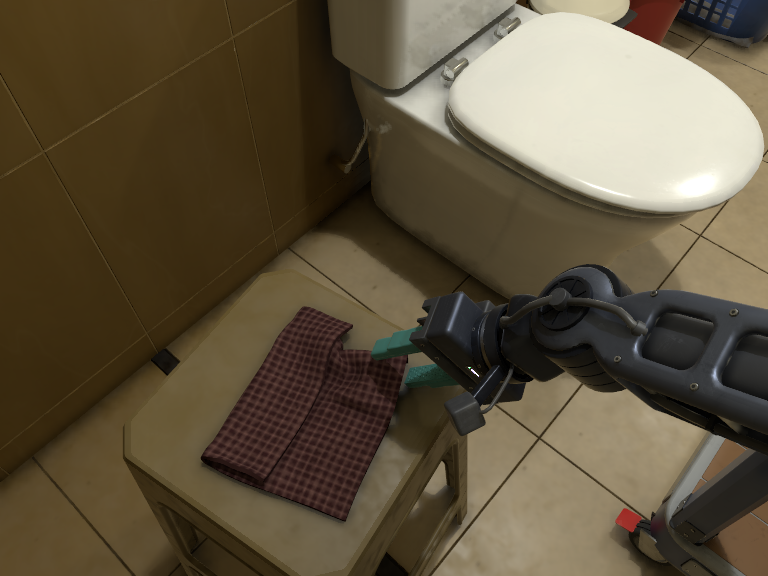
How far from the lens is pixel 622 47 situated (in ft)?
3.62

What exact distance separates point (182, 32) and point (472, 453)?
0.82m

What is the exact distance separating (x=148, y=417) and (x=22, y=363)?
47.2cm

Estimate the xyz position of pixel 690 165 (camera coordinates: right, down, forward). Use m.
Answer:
(0.435, -0.174, 0.951)

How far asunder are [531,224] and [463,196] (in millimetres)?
149

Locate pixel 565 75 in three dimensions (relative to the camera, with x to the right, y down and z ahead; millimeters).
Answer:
(287, -336, 1060)

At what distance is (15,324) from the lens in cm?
98.4

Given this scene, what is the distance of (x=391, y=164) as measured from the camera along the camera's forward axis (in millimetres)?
1317

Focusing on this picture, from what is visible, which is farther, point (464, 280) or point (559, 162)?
point (464, 280)

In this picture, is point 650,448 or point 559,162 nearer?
point 559,162

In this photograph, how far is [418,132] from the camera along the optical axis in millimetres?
1105

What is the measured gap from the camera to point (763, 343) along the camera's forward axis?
40.0 centimetres

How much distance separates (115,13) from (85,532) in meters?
0.81

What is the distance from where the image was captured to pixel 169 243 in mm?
1143

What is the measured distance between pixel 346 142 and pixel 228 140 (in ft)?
1.10

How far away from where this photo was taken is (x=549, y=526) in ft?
3.66

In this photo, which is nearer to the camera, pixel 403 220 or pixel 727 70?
pixel 403 220

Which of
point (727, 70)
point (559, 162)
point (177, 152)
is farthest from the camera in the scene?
point (727, 70)

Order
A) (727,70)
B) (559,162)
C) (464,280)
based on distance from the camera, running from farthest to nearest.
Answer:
(727,70), (464,280), (559,162)

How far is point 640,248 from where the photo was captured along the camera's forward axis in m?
1.45

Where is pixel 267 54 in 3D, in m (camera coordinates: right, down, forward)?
(-0.186, -0.373, 1.069)

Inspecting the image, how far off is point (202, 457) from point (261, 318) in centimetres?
17.2

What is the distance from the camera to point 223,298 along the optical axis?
53.71 inches
